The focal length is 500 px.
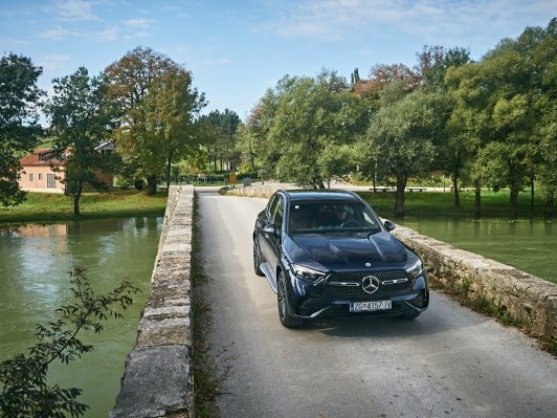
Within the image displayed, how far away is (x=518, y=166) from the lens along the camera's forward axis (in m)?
34.6

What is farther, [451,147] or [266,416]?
[451,147]

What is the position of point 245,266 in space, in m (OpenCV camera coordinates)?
(-0.70, 1.23, 10.60)

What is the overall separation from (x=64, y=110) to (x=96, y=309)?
45394 millimetres

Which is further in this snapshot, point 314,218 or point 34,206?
point 34,206

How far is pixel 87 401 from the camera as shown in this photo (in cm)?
844

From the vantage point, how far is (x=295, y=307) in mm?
6155

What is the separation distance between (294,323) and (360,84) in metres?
64.9

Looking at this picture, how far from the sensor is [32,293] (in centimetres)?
1669

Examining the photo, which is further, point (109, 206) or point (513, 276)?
point (109, 206)

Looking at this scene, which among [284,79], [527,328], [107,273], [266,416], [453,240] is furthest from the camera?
[284,79]

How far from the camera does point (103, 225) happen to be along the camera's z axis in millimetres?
37398

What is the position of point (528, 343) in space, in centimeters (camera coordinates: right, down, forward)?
(307, 165, 607)

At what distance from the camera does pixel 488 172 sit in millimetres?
33565

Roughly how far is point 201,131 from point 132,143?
722 centimetres

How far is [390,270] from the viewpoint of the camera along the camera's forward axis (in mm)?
6144

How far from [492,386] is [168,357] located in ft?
10.5

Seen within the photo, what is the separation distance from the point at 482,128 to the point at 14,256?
99.1 ft

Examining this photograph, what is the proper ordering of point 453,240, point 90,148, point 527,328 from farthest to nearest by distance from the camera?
point 90,148
point 453,240
point 527,328

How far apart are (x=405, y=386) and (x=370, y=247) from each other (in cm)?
206

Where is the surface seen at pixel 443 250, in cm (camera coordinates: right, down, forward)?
(310, 79, 928)

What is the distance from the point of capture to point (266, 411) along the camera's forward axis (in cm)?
449

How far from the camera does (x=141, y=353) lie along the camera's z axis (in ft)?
15.0
